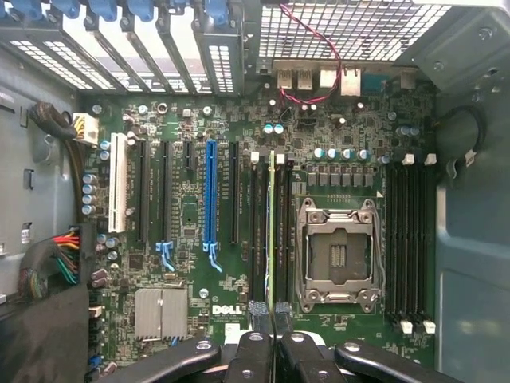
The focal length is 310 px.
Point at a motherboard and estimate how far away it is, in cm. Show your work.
Location: (225, 203)
Endpoints: (96, 223), (433, 223)
Size in the image = 433 - 96 = 337 px
Real size: about 31.0 cm
Depth = focal length * real size / size in the image = 310 * 31.0 / 337 = 28.5 cm
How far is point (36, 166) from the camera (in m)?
0.233
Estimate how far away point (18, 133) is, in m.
0.214
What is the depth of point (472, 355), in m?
0.243
